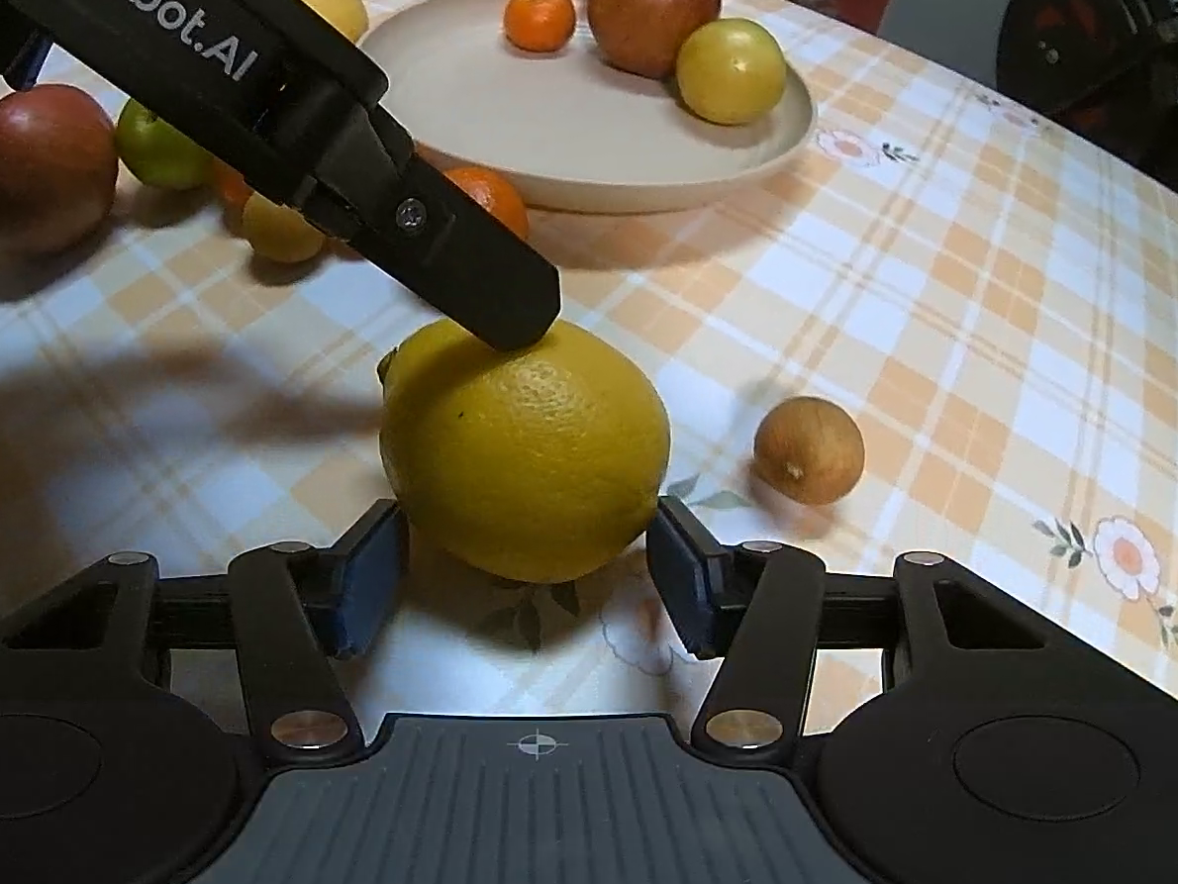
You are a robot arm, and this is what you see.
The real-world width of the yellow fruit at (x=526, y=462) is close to 0.052 m.
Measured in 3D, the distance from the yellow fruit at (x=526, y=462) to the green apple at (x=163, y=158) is 0.194 m.
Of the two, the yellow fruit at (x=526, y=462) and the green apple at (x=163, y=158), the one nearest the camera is the yellow fruit.
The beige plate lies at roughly 0.293 m from the camera.
